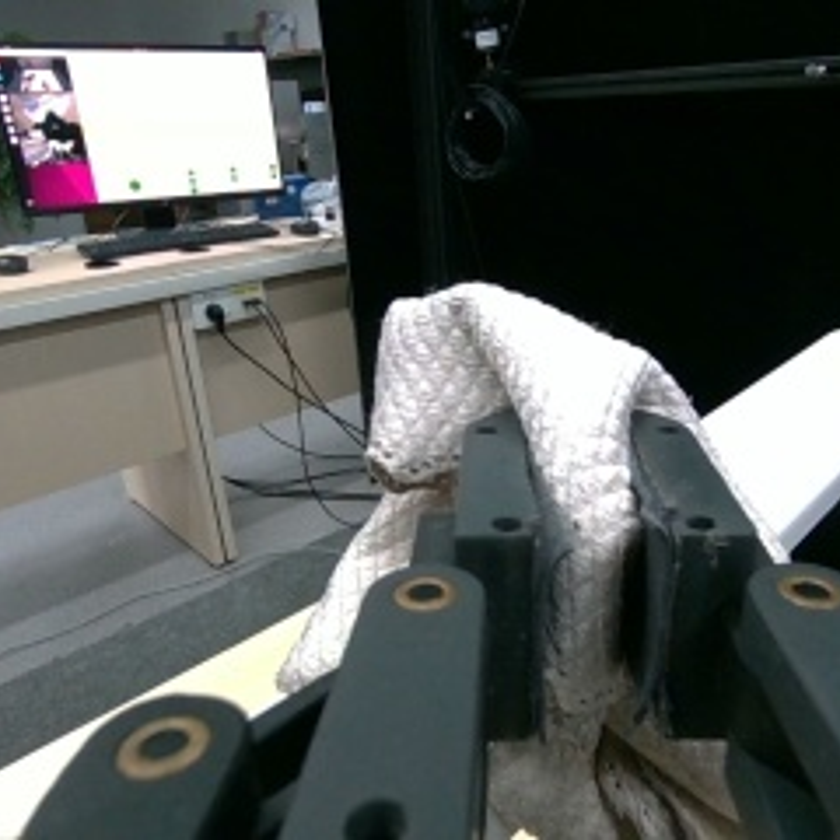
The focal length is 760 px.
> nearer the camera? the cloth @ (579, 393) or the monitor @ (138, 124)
the cloth
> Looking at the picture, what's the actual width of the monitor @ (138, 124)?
~37 cm
